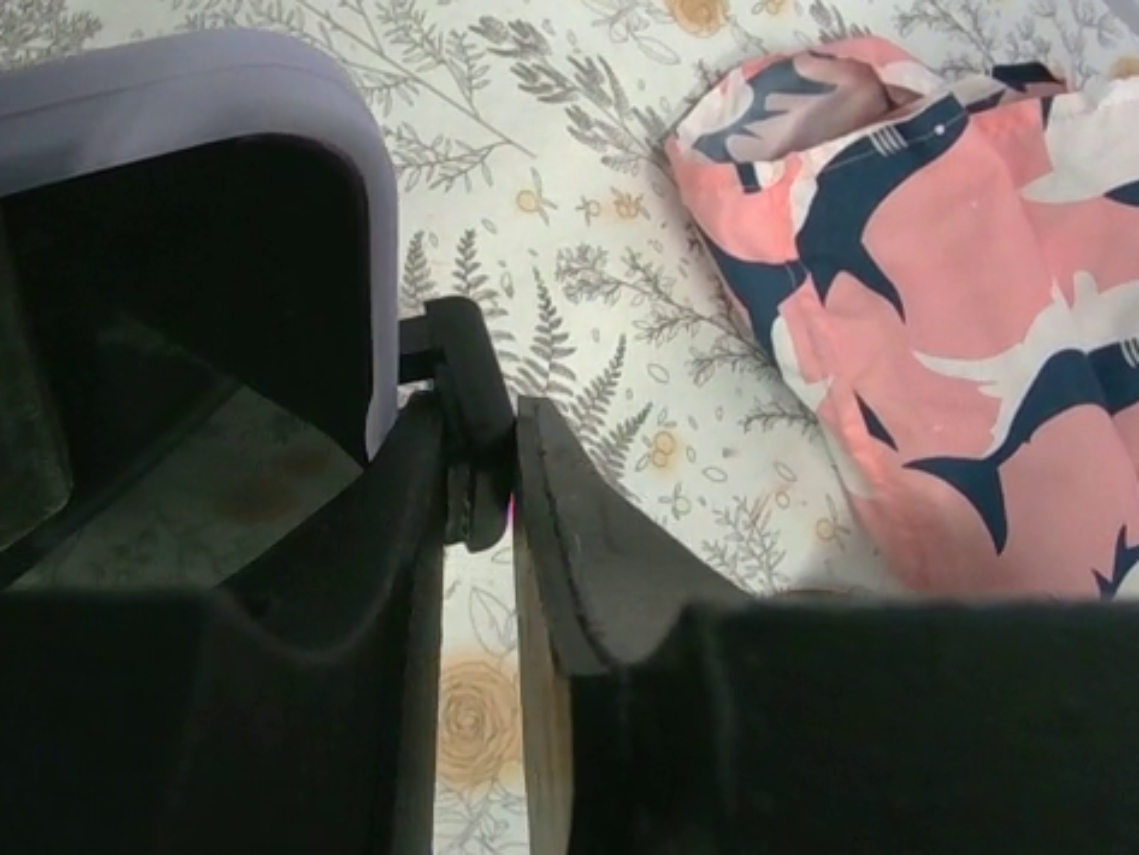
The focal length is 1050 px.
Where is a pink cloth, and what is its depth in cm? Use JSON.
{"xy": [1123, 437], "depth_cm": 40.7}
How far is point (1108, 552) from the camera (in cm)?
37.9
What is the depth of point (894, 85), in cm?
44.2
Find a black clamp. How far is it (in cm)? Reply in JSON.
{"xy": [441, 340], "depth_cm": 13.6}
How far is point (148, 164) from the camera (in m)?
0.083
